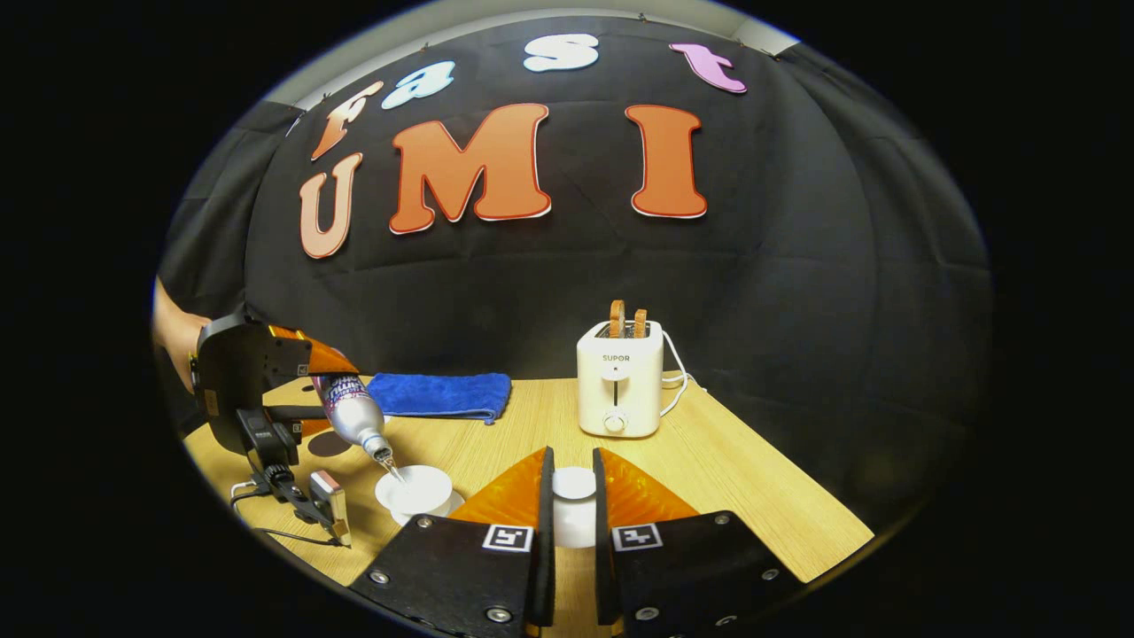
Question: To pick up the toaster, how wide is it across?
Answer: About 0.113 m

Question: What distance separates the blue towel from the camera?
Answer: About 0.498 m

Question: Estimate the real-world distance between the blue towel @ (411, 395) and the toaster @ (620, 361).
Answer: About 0.427 m

